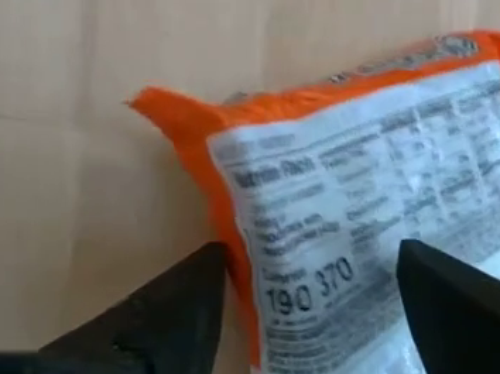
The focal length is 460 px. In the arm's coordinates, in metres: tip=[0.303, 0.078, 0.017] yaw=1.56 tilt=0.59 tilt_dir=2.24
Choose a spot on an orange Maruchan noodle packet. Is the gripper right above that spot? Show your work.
Orange Maruchan noodle packet: at (379, 157)
Where the gripper would land: (311, 257)
Offset right in the picture ≈ 0.015 m
Offset up in the picture ≈ 0.023 m
Picture right, in the arm's axes = (cos(yaw), sin(yaw)) = (cos(1.56), sin(1.56)) = (0.011, 1.000)
Picture up, in the arm's axes = (-sin(yaw), cos(yaw)) = (-1.000, 0.011)
Move = offset right * picture right + offset up * picture up = 0.015 * (0.011, 1.000) + 0.023 * (-1.000, 0.011) = (-0.023, 0.015) m
Target = tip + move = (0.303, 0.078) + (-0.023, 0.015) = (0.280, 0.093) m
Distance to move = sqrt((-0.023)^2 + 0.015^2) = 0.027 m
Lined up (within 0.02 m)? 0.027 >= 0.02, so no
